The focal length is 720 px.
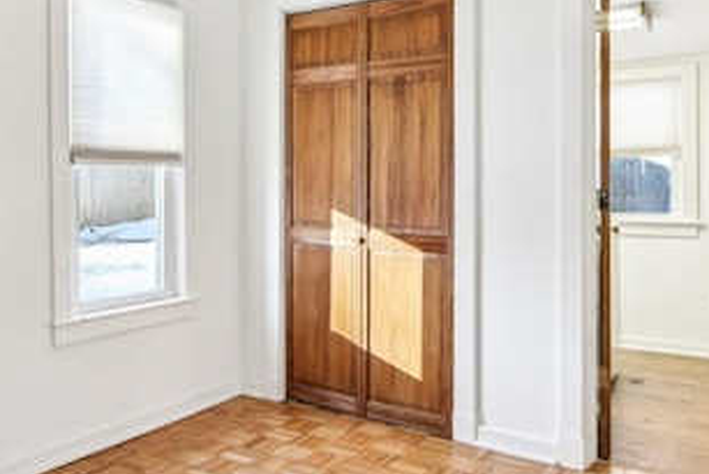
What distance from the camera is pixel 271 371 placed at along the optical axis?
415 cm

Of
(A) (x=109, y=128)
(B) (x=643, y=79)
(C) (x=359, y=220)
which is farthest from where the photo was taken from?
(B) (x=643, y=79)

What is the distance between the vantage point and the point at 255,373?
4207 millimetres

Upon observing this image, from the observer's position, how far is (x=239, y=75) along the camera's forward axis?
404cm

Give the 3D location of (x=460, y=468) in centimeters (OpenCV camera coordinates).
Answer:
(43, 99, 329)

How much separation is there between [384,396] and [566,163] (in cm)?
148

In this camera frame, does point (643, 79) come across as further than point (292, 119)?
Yes

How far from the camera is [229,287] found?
4090 millimetres

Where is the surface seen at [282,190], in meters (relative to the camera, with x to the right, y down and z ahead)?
(-0.42, -0.26, 4.05)

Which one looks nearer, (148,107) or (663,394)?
(148,107)

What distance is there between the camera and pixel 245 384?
166 inches

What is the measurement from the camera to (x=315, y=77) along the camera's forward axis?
3.91m

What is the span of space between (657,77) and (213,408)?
4439 millimetres

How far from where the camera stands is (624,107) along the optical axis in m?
6.29

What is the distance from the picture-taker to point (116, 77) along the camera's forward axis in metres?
3.20

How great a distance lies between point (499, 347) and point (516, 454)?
47 cm

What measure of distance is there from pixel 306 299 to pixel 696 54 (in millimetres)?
3885

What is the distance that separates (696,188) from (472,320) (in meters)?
3.34

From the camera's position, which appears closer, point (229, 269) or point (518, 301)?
point (518, 301)

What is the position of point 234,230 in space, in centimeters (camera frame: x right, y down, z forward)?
(-71, -4, 408)

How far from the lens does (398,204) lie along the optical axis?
3722mm

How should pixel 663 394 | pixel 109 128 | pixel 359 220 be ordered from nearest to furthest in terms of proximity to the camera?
pixel 109 128 → pixel 359 220 → pixel 663 394

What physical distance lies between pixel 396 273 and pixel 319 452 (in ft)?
3.14
